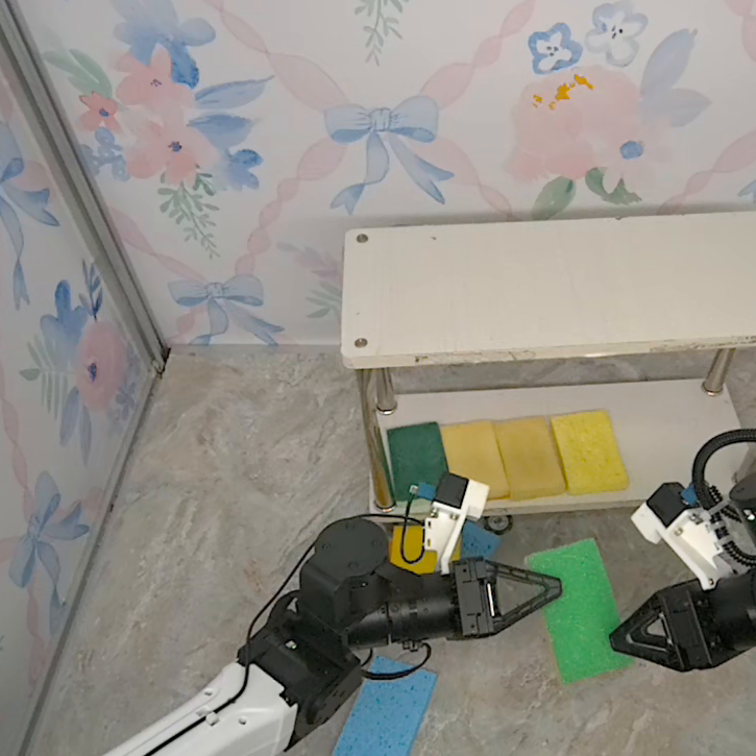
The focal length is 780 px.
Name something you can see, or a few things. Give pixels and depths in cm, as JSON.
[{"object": "bright yellow porous sponge", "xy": [591, 460], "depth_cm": 100.3}, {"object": "yellow sponge", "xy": [532, 468], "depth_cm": 99.0}]
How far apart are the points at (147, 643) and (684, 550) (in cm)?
65.5
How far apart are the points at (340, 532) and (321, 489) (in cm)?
47.1
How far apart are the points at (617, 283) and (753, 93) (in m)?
0.344
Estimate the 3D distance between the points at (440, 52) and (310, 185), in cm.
25.1
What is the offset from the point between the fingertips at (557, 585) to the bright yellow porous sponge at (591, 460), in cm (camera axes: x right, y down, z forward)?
7.2, -10.3, 29.6
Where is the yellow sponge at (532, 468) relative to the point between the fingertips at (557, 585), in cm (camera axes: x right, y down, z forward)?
-0.5, -9.3, 28.3
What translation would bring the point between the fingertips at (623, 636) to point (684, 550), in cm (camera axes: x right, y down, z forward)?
4.1, -8.4, -5.2
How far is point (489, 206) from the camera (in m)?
1.073
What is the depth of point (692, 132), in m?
0.990
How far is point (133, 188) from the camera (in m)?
1.040
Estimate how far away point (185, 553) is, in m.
1.002
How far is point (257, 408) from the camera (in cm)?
115.9
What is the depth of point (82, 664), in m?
0.910
